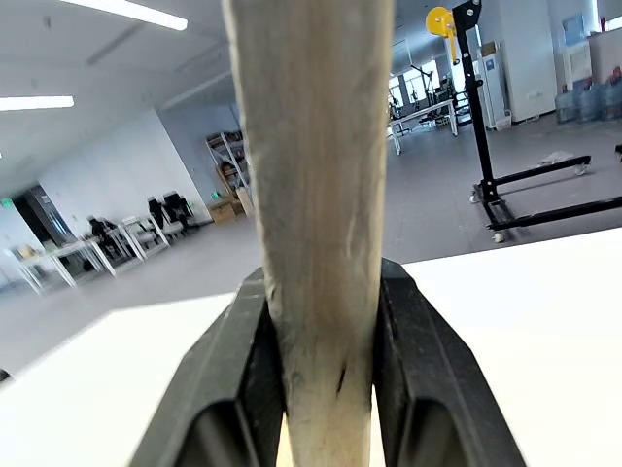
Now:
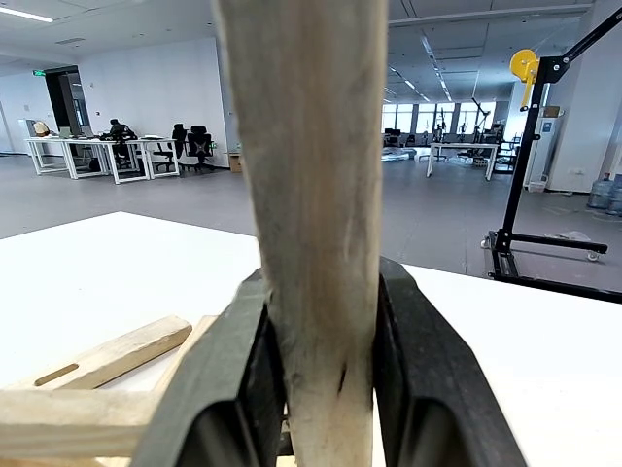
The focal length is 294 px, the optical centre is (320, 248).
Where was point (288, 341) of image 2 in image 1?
on the gripper
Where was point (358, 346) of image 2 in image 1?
on the gripper
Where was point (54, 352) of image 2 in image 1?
out of view
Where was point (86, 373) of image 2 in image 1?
out of view
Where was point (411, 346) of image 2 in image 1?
on the gripper
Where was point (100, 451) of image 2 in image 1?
out of view
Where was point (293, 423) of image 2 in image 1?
on the gripper
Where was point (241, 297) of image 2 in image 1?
on the gripper
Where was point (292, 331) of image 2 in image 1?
on the gripper
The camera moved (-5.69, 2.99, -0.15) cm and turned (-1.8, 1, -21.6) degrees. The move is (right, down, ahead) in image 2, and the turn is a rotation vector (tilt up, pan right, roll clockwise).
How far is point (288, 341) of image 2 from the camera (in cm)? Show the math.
Match in image 1: it moves with the camera, so can't triangulate
Depth ≈ 6.6 cm
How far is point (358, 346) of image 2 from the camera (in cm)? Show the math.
Match in image 1: it moves with the camera, so can't triangulate
Depth ≈ 6.7 cm
